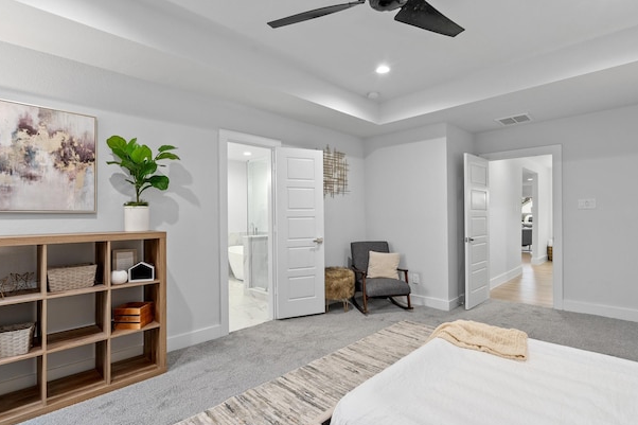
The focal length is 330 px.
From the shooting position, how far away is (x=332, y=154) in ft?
15.6

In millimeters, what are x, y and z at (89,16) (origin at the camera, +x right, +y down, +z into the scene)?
(-1491, -1275, 2170)

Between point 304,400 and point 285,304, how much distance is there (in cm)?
183

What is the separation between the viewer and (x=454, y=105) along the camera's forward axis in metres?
3.75

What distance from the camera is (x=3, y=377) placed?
2.29m

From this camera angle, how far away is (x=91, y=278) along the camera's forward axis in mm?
2411

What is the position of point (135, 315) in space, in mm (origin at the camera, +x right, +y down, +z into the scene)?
(-1441, 807, 2582)

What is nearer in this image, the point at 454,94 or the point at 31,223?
the point at 31,223

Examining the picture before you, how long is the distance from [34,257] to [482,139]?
17.7ft

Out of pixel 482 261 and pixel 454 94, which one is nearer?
pixel 454 94

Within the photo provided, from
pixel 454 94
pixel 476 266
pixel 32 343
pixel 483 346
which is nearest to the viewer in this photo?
pixel 483 346

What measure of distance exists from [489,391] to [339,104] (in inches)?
130

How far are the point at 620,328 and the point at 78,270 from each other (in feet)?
17.0

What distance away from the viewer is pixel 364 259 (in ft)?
15.5

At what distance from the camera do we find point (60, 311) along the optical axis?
253 centimetres

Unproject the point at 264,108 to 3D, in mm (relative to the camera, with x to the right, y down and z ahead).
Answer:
(-630, -1203, 3824)

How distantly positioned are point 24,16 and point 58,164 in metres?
0.98

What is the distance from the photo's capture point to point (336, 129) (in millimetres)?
4751

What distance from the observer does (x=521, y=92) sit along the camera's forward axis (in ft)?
11.0

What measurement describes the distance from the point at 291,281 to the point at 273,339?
2.76 feet

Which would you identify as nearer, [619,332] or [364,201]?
[619,332]

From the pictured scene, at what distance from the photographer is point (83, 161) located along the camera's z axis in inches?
104

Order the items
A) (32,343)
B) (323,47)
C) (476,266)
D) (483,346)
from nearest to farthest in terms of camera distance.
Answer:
(483,346), (32,343), (323,47), (476,266)
